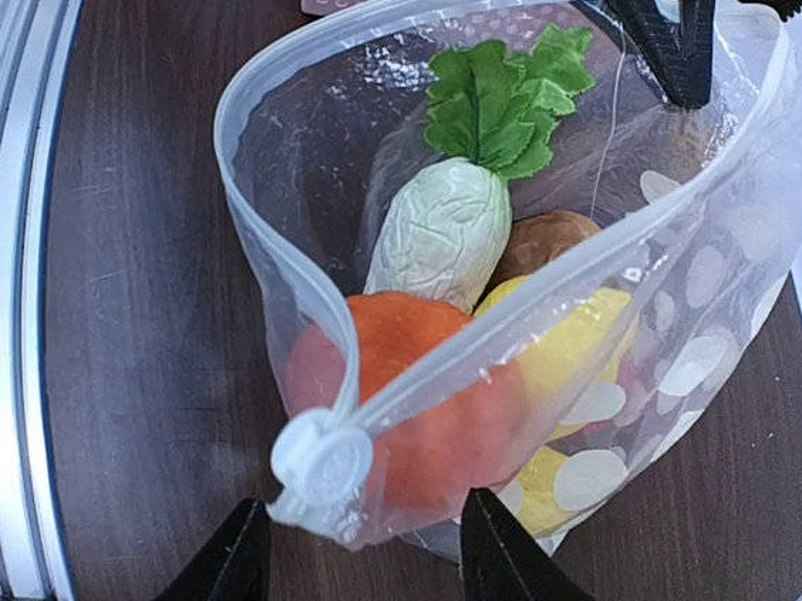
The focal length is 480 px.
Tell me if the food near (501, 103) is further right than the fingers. Yes.
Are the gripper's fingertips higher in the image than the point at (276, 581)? Yes.
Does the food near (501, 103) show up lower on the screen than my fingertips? No.
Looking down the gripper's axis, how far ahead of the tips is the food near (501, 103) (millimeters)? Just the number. 102
